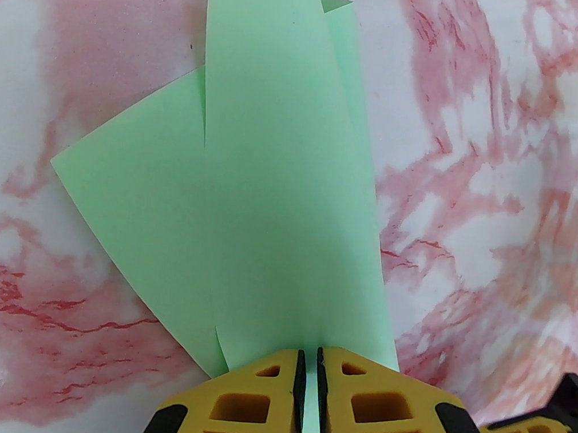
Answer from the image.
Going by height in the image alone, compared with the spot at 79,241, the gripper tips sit lower.
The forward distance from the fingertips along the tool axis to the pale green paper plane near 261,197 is 0.8 centimeters.
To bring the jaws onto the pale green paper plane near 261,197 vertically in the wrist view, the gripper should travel 4.1 centimeters up.
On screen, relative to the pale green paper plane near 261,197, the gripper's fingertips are lower.
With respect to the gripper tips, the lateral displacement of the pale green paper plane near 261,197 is 0.4 centimeters to the left.
